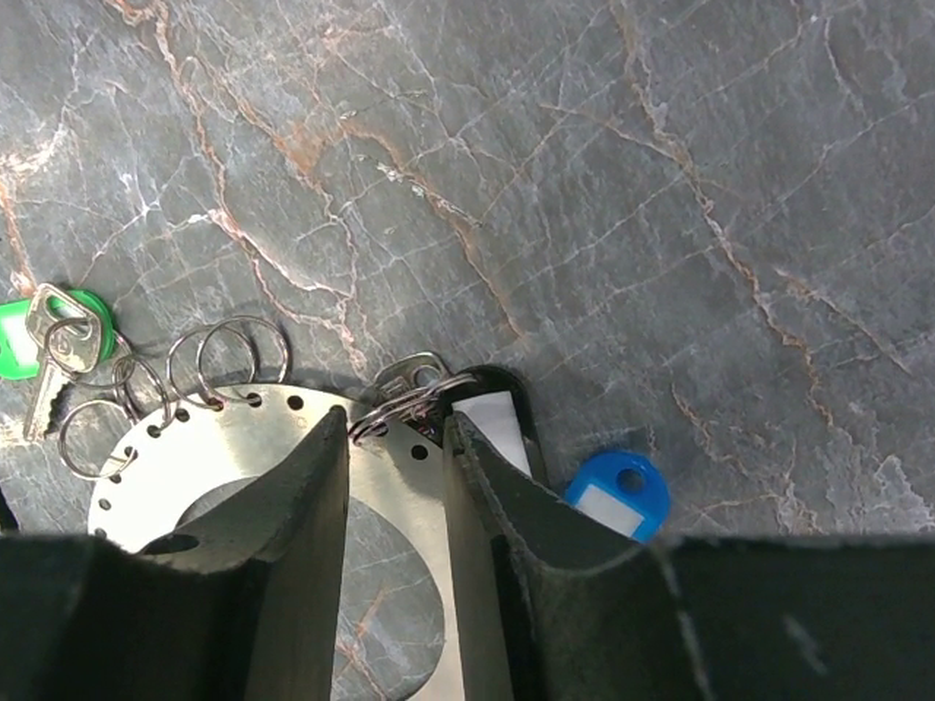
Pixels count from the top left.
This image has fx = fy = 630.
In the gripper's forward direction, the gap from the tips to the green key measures 3.5cm.
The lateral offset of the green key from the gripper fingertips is 11.4cm to the left.
